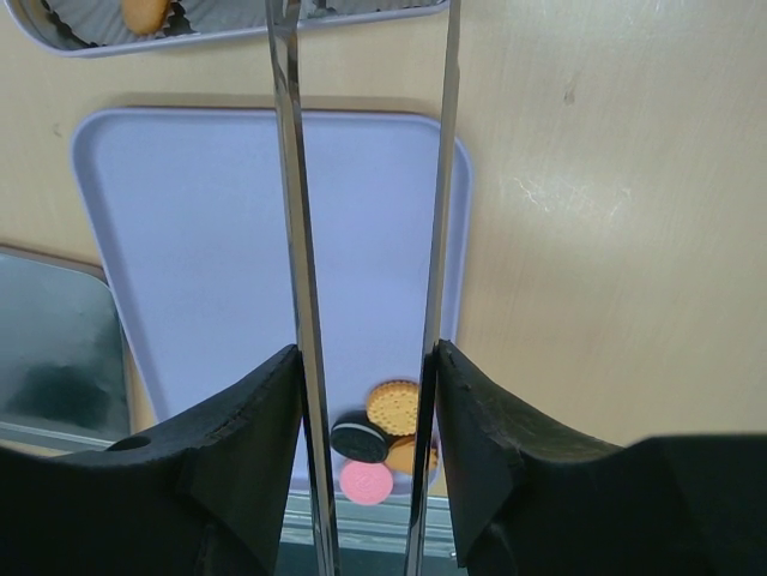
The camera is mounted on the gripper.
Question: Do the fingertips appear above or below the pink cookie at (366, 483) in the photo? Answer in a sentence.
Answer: In the photo, the fingertips are above the pink cookie at (366, 483).

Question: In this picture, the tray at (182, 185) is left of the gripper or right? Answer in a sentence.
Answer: With respect to the fingers, the tray at (182, 185) is located on the left.

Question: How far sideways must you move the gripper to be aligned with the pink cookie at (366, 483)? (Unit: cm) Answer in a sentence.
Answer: For the fingers to line up with the pink cookie at (366, 483), the hand should shift 1.1 cm to the left.

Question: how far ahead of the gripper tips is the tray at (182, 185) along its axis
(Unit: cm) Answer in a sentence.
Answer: Measured along the approach axis, the fingertips are short of the tray at (182, 185) by 14.3 cm.

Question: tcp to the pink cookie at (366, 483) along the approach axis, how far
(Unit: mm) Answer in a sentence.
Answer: Measured along the approach axis, the fingertips are short of the pink cookie at (366, 483) by 47 mm.

